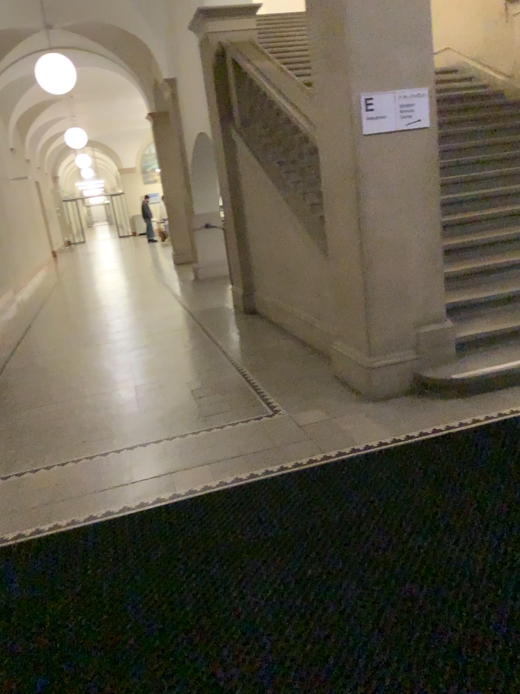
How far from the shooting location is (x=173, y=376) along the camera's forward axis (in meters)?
4.70

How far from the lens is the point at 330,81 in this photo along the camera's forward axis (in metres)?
3.28

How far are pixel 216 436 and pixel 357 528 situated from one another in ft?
4.22

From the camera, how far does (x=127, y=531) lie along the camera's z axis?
2.56 meters

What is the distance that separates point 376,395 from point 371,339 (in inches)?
14.5

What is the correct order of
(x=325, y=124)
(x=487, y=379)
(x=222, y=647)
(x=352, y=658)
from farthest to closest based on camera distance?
(x=487, y=379) > (x=325, y=124) > (x=222, y=647) > (x=352, y=658)

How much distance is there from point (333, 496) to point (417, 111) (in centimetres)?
222

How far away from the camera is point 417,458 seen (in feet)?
9.40

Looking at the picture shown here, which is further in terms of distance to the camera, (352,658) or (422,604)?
(422,604)

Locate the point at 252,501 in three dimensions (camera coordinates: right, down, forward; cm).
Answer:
(-3, 75, 267)

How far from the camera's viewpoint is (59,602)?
216cm

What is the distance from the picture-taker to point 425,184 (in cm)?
346

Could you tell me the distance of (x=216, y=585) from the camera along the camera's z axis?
2.13 m

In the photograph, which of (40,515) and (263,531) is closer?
(263,531)

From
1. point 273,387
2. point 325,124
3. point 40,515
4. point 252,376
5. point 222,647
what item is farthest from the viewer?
point 252,376

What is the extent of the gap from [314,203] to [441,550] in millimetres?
3072

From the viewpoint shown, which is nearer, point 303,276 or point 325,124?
point 325,124

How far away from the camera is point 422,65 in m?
3.27

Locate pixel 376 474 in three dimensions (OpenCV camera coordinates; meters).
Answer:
(0.57, 0.65, 2.77)

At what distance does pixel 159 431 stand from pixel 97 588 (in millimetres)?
1496

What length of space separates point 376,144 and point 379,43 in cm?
53

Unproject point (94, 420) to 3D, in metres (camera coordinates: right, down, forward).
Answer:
(-1.14, 0.56, 3.99)

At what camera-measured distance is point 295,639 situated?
1826 millimetres
